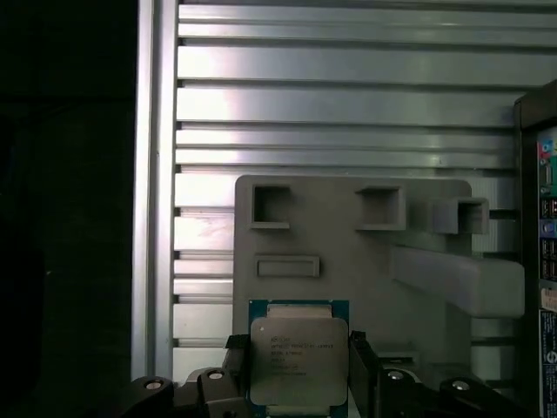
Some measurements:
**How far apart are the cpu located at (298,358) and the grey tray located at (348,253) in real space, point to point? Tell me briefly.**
About 7.0 inches, straight-line.

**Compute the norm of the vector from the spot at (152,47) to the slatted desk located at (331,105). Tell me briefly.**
The distance is about 6.9 inches.

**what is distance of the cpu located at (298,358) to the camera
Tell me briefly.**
5.8 inches, roughly.

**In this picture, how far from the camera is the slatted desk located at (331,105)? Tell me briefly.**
The camera is 12.7 inches from the slatted desk located at (331,105).

